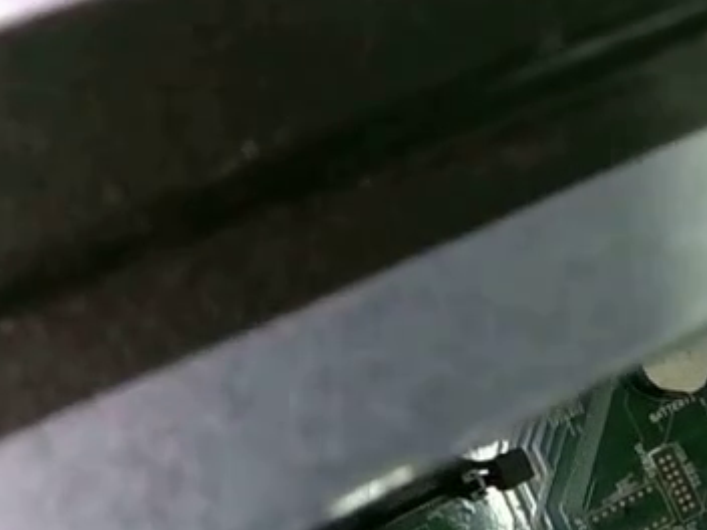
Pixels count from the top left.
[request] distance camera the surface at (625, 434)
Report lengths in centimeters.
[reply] Depth: 19.3 centimeters.
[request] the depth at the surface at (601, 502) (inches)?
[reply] I'd say 7.4 inches.
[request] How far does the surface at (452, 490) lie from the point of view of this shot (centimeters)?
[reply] The surface at (452, 490) sits about 17.9 centimeters away.
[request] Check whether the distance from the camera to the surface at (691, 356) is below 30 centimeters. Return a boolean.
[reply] True
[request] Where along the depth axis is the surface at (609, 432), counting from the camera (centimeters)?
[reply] Somewhere near 19.2 centimeters.
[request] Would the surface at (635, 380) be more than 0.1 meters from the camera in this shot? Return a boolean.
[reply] True
